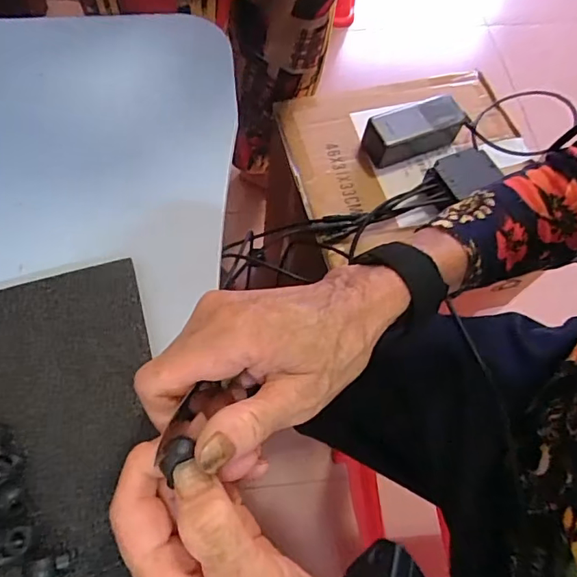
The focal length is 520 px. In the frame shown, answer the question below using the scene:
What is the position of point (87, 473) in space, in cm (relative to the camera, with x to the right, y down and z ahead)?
(-11.6, 10.7, 29.9)

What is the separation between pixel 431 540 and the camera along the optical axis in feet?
3.06

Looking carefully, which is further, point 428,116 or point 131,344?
point 428,116

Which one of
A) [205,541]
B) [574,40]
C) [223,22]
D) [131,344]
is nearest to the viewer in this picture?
[205,541]

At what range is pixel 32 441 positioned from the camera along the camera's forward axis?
30.5 cm

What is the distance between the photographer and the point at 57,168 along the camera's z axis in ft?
1.30

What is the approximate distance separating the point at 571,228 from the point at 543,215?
28 mm

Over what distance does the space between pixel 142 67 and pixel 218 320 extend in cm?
30.2

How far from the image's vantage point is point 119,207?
389mm

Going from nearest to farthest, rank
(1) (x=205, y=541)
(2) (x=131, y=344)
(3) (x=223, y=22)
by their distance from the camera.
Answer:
(1) (x=205, y=541)
(2) (x=131, y=344)
(3) (x=223, y=22)

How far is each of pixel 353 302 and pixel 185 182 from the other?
200 millimetres

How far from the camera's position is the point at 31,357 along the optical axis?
32.3cm

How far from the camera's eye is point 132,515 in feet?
0.70

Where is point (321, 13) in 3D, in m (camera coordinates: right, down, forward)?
(0.045, -0.380, 0.710)

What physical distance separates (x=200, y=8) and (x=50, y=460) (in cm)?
48.1

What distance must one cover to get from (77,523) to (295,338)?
169mm

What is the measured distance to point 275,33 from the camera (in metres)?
0.73

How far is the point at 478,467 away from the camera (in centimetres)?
42.2

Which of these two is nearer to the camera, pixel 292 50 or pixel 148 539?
pixel 148 539

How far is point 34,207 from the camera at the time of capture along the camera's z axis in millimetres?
382

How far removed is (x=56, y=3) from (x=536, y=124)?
4.997 ft

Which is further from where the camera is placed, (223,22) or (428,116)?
(428,116)

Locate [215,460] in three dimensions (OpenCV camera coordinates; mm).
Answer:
(-30, 70, 213)
